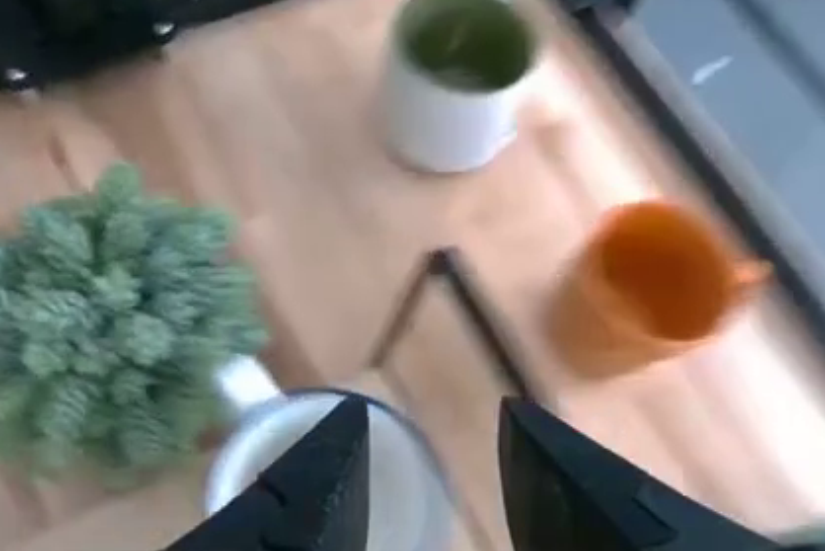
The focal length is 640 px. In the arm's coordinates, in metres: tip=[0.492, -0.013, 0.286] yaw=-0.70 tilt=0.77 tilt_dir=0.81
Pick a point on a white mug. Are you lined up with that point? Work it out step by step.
White mug: pixel (403, 498)
Where the gripper would land, going straight down: (364, 539)
Gap right in the image ≈ 0.008 m
Gap up in the image ≈ 0.004 m
Image right, in the arm's axes = (cos(yaw), sin(yaw)) = (cos(-0.70), sin(-0.70)) = (0.765, -0.644)
Image up, in the arm's axes = (-sin(yaw), cos(yaw)) = (0.644, 0.765)
Move = gap right · image right + gap up · image up = 0.008 · (0.765, -0.644) + 0.004 · (0.644, 0.765) = (0.009, -0.002) m
New position = tip + move = (0.492, -0.013) + (0.009, -0.002) = (0.501, -0.015) m
Length of the move = √(0.009² + (-0.002)²) = 0.009 m
Lined up (within 0.02 m)? 0.009 < 0.02, so yes
